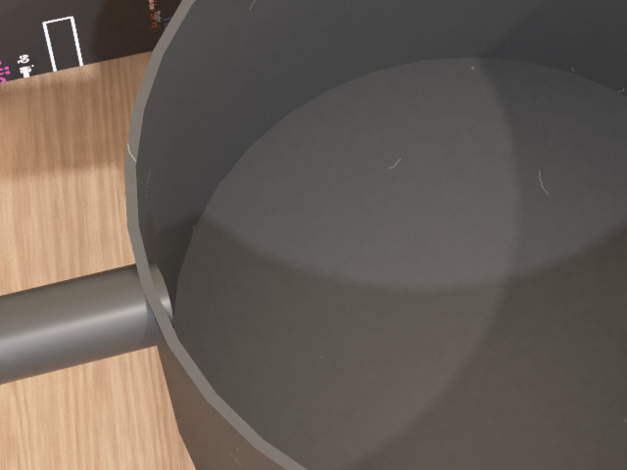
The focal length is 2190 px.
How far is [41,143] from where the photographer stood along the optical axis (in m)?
0.703

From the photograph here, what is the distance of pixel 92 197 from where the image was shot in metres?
0.695

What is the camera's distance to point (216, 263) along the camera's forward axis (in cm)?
68.0

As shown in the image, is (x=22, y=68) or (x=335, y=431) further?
(x=22, y=68)

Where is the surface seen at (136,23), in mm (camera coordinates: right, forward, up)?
(-56, 696, 67)

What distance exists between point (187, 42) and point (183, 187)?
0.215ft

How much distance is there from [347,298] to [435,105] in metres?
0.073

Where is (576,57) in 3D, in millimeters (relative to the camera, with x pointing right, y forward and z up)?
(84, 698, 57)

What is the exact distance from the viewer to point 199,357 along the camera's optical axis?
66.8cm

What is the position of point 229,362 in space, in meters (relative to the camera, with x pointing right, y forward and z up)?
(-0.025, 0.667, -0.039)

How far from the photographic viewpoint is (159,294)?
21.94 inches

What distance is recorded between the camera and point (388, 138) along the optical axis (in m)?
0.698

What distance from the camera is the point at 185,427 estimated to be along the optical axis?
621 mm

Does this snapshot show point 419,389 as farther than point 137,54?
No

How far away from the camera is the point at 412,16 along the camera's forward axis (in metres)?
0.683

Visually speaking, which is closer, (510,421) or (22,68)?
(510,421)

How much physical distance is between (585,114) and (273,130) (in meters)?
0.100

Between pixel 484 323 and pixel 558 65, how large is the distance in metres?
0.092

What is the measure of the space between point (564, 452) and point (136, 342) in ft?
0.520

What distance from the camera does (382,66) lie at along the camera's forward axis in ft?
2.316
